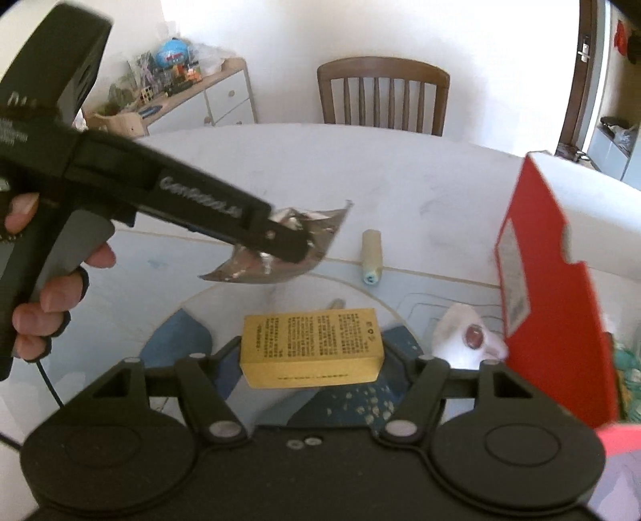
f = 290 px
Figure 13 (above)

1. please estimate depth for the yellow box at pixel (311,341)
11.1 cm.
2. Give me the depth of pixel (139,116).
54.0 cm.
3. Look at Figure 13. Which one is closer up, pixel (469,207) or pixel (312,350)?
Pixel (312,350).
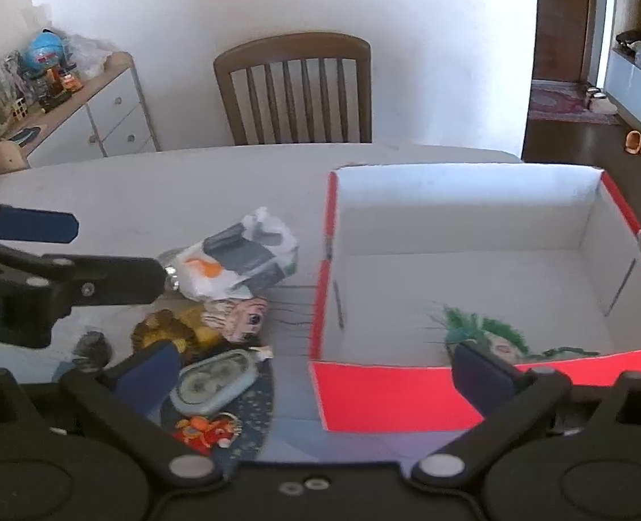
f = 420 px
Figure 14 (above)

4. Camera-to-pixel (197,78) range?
114.1 cm.
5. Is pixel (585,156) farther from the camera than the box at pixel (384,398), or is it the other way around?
Pixel (585,156).
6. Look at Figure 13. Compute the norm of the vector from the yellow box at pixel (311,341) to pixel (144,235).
29.7 cm.
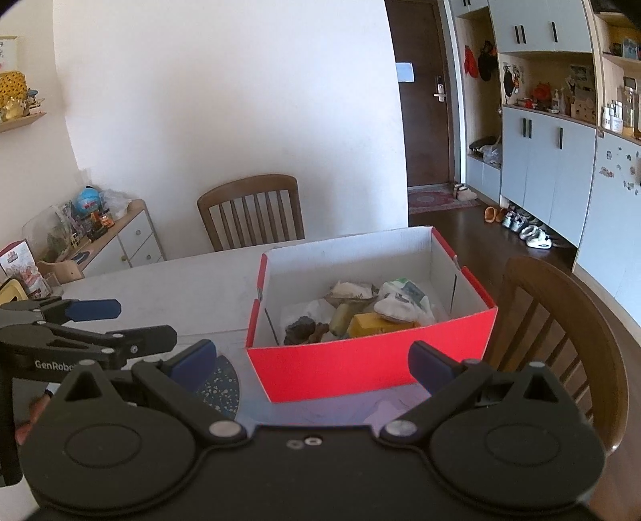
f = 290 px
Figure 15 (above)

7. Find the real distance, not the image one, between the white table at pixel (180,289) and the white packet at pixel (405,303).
46.0 cm.
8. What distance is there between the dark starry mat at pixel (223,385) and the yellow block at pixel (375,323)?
21.0 cm.
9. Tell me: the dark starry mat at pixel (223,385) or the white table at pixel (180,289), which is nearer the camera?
The dark starry mat.
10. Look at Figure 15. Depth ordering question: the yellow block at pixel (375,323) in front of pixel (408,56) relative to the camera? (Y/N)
Y.
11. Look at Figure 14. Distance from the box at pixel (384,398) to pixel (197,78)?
116.1 cm.
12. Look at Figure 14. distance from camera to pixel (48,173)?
66.3 cm.
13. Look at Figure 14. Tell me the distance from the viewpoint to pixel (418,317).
36.5 cm.
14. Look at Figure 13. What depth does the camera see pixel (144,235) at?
31.7 cm.
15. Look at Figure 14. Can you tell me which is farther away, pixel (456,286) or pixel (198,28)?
Pixel (198,28).
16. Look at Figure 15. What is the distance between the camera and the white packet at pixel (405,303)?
32.0 cm.
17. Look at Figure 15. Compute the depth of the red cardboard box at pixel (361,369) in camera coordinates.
28.8 cm.
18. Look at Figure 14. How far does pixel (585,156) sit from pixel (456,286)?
187.8 cm.
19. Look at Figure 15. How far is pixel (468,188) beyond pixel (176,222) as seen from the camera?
119.7 cm.
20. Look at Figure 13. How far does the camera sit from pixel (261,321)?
11.8 cm.
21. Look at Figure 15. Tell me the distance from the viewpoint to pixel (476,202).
231.5 cm.
